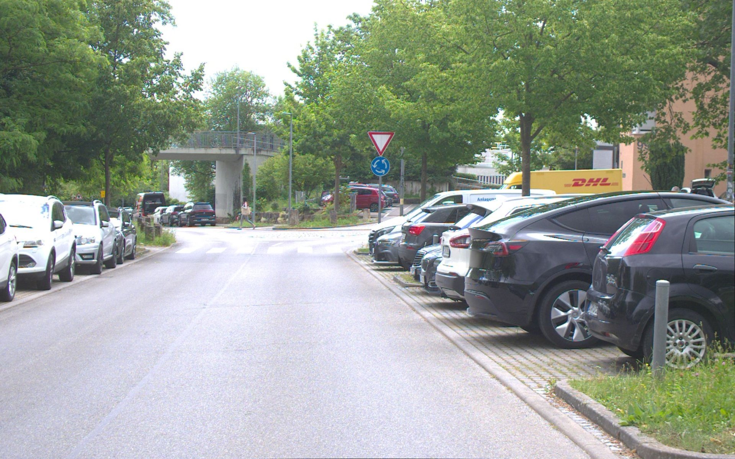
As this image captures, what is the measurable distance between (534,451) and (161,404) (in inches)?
133

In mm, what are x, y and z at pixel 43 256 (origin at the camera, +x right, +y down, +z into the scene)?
(-5637, 549, 22974)

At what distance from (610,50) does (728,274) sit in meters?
12.5

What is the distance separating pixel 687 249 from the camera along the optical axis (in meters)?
11.2

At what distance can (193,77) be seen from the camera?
40564 mm

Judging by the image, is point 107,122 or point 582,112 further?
point 107,122

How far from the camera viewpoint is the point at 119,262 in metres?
31.9

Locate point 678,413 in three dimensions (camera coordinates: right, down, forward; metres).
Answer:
(2.01, 1.20, 8.42)

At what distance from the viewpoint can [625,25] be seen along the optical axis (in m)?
24.7

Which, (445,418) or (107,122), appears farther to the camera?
(107,122)

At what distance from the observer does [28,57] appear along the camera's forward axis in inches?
1535

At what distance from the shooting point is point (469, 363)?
12.8 meters

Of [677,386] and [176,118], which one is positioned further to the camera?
[176,118]

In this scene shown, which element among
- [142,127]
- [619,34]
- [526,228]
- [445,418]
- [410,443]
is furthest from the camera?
[142,127]

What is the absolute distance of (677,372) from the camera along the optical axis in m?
10.00

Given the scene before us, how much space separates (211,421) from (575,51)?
15193mm

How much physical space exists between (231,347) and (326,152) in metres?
59.2

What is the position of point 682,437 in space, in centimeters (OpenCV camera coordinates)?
(192, 128, 793)

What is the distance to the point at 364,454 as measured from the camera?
8167 mm

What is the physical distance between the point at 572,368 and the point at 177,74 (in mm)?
30141

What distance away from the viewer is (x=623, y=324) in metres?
11.2

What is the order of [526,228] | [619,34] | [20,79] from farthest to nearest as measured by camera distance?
[20,79]
[619,34]
[526,228]

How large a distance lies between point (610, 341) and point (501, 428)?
2.93 meters
